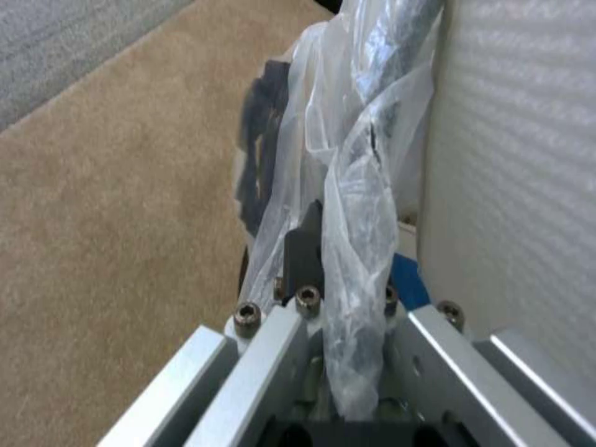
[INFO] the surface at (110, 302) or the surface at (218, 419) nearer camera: the surface at (218, 419)
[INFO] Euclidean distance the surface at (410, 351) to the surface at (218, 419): 5.6 cm
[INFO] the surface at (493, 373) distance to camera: 6.9 cm
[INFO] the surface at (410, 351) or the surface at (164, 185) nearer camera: the surface at (410, 351)
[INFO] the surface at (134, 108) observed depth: 51.5 cm
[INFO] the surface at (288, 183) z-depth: 16.5 cm
